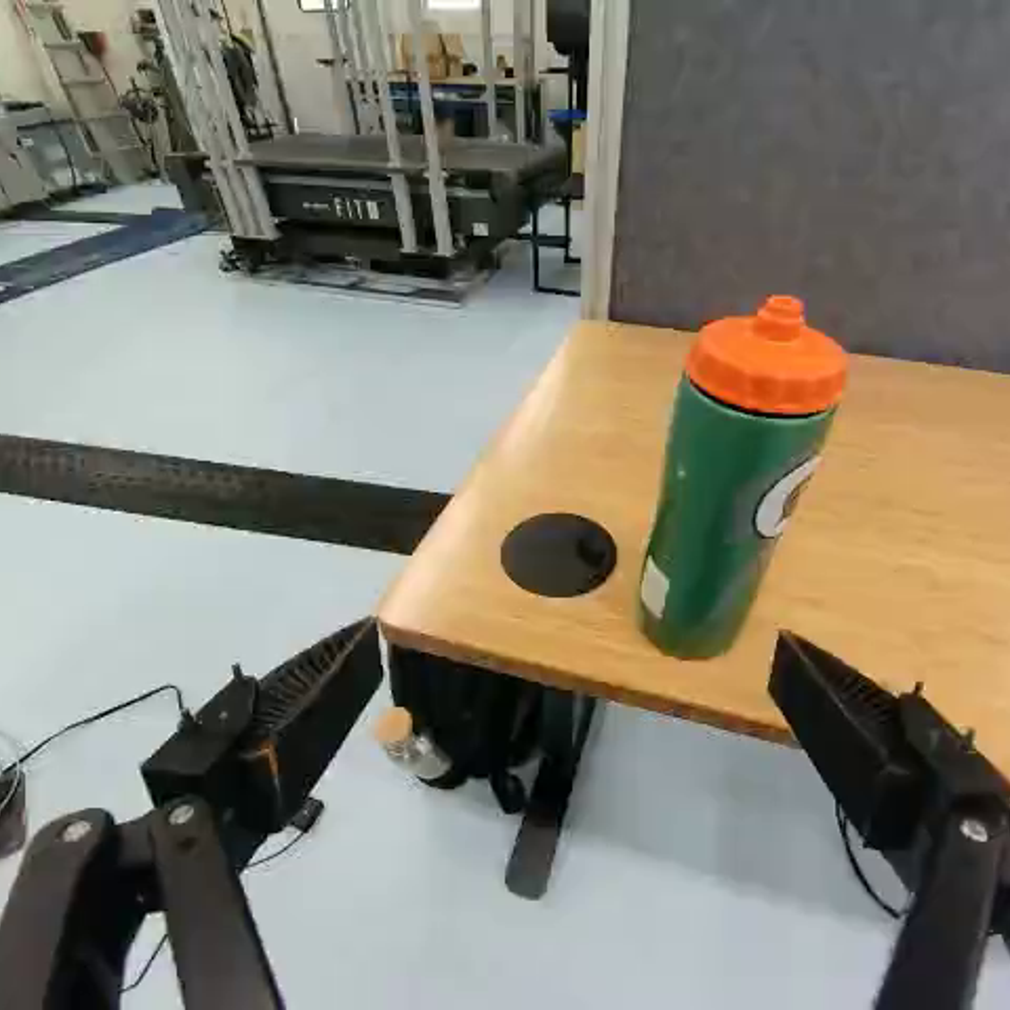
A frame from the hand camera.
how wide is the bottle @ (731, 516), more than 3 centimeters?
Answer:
yes
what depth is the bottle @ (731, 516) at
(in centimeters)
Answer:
23.2 centimeters
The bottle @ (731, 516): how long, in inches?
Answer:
8.0 inches
